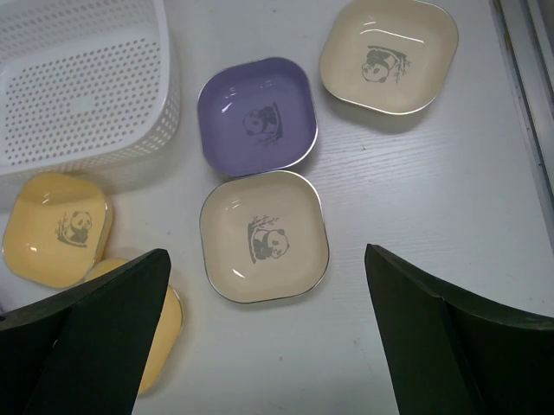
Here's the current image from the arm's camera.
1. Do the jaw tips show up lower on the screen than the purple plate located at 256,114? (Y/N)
Y
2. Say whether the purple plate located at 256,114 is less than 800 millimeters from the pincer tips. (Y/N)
Y
